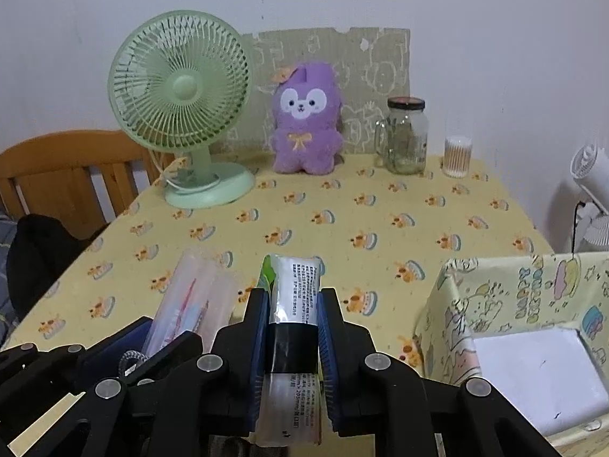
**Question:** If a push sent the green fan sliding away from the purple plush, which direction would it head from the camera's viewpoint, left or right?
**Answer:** left

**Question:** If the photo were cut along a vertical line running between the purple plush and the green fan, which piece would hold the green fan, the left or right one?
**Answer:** left

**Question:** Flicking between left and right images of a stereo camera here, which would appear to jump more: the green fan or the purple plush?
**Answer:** the green fan

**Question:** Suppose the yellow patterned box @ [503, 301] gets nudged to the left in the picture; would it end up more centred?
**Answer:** yes

